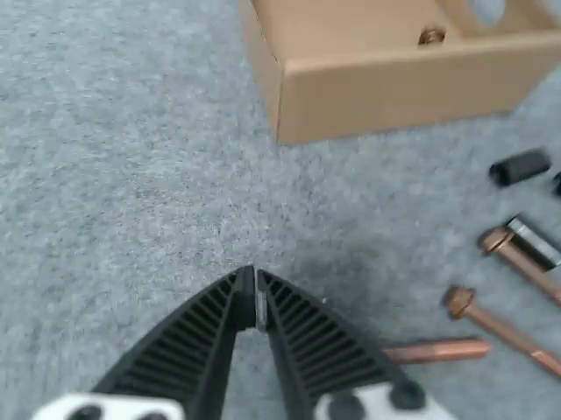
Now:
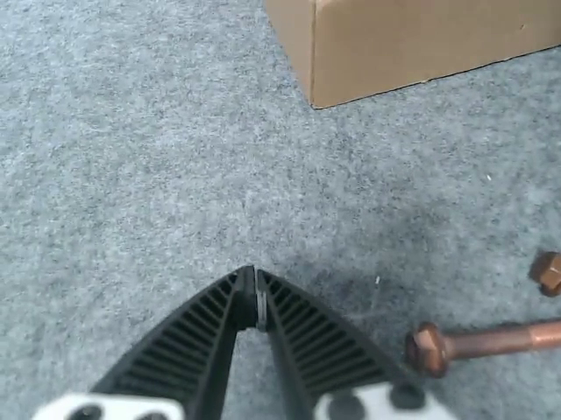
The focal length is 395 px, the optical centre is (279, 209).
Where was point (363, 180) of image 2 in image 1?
[318, 217]
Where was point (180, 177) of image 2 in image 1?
[165, 203]
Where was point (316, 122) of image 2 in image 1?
[284, 164]
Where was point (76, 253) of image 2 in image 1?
[72, 263]
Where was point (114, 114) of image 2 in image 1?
[111, 142]
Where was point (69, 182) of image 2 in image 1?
[68, 200]
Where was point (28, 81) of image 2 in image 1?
[32, 104]
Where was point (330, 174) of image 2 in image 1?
[293, 210]
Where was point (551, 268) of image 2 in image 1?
[455, 298]
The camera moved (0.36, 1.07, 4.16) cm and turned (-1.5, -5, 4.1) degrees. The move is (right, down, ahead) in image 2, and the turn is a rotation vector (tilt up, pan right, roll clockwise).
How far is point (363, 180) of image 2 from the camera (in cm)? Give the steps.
In image 1: (318, 217)
Lens distortion: small
Without the rotation = (318, 217) rotated by (1.5, 5, -4.1) degrees = (353, 203)
Shift in y = 203 - 180 = 23 px
Pixels from centre = 203 - 209 = -6 px
Depth = (focal length * move down - pixels from centre * move ahead) / shift = (395 * 1.07 - (-6) * 4.16) / 23 = (422.65 - (-24.96)) / 23 = 447.61 / 23 = 19.5 cm
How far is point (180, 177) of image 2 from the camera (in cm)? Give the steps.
In image 1: (165, 203)
Lens distortion: small
Without the rotation = (165, 203) rotated by (1.5, 5, -4.1) degrees = (201, 200)
Shift in y = 200 - 177 = 23 px
Pixels from centre = 200 - 209 = -9 px
Depth = (focal length * move down - pixels from centre * move ahead) / shift = (395 * 1.07 - (-9) * 4.16) / 23 = (422.65 - (-37.44)) / 23 = 460.09 / 23 = 20.0 cm
